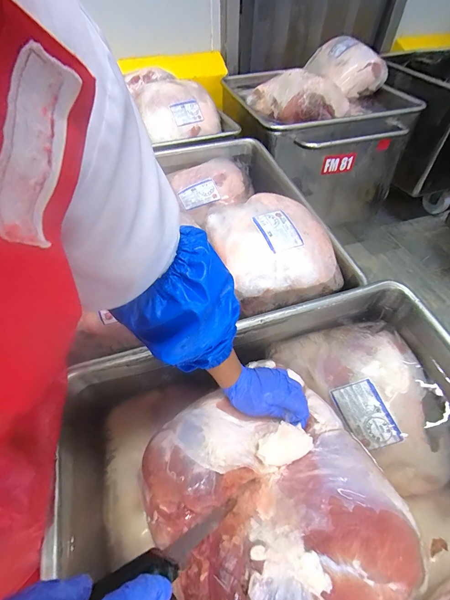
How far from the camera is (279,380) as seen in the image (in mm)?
443

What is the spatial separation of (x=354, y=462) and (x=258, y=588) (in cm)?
19.3

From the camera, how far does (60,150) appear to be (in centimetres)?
12.8

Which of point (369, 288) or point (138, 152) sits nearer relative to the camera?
point (138, 152)

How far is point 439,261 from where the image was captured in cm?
169.2

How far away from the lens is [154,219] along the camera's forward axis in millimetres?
249

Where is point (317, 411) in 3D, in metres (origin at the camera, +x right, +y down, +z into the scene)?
(0.143, 0.172, 0.464)

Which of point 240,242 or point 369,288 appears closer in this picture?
point 369,288

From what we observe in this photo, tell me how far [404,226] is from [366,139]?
96.6cm

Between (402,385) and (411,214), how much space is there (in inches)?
68.16

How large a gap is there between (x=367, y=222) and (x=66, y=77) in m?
1.74

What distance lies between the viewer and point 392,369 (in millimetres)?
527

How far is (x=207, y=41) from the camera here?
1.66 metres

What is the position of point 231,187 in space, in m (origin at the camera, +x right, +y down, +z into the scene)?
(0.019, -0.320, 0.857)

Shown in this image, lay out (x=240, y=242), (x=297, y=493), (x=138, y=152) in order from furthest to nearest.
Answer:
(x=240, y=242)
(x=297, y=493)
(x=138, y=152)

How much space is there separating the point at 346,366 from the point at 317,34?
2.31m

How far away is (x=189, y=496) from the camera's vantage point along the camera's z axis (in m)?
0.35

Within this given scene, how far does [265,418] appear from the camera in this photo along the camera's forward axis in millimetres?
434

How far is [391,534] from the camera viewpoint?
354mm

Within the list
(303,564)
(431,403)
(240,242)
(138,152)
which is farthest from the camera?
(240,242)

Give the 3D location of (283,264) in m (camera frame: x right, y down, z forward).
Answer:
(0.118, -0.072, 0.613)

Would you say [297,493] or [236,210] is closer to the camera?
[297,493]

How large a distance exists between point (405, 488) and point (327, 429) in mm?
161
